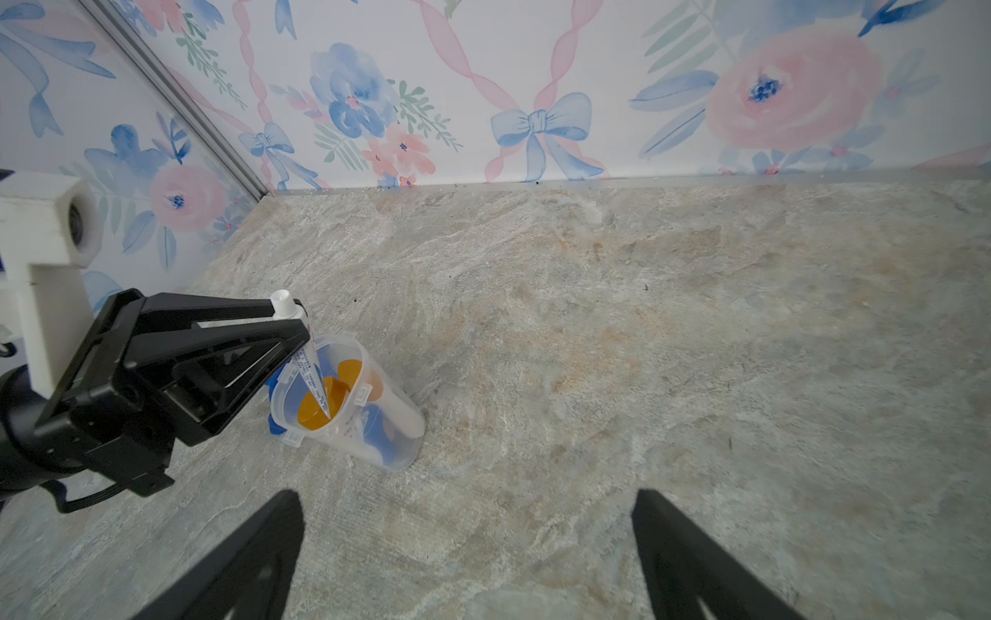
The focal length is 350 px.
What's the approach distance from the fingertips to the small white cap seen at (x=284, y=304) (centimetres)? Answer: That'd be 13.8 centimetres.
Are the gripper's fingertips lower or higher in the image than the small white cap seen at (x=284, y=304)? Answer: In the image, the gripper's fingertips appear lower than the small white cap seen at (x=284, y=304).
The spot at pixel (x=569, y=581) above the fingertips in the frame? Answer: No.
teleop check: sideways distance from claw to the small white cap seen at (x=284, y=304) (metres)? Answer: My estimate is 0.123 metres left.
